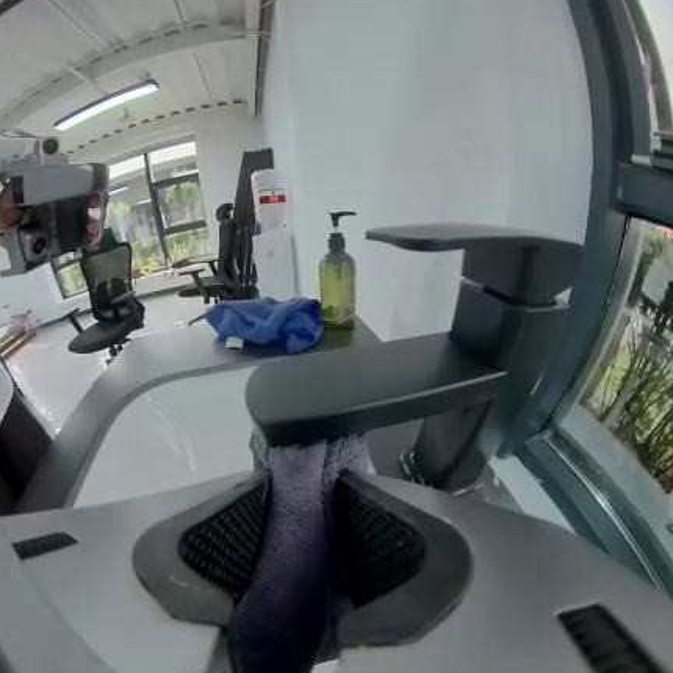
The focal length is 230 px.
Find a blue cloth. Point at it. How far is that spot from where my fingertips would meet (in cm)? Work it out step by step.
Where the fingertips would meet: at (288, 468), depth ~ 10.7 cm
Blue cloth: at (266, 321), depth ~ 36.1 cm
Ahead = object depth - fingertip depth = 36.1 - 10.7 = 25.4 cm
Right of the fingertips ~ -5.0 cm
Down from the fingertips ~ -10.8 cm
Straight-line distance = sqrt(ahead**2 + right**2 + down**2) = sqrt(25.4**2 + (-5.0)**2 + (-10.8)**2) = 28.0 cm
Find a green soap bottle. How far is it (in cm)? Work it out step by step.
Pixel: (340, 284)
Edges: (337, 212), (337, 327)
Span in pixels = 327 - 212 = 115 px
Actual span ~ 18.5 cm
Depth = focal length * actual span / span in pixels = 230 * 18.5 / 115 = 37.0 cm
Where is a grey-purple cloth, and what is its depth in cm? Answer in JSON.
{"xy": [295, 564], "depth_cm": 8.8}
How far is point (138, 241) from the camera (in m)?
3.497
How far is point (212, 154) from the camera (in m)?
2.789
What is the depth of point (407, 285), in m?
0.409
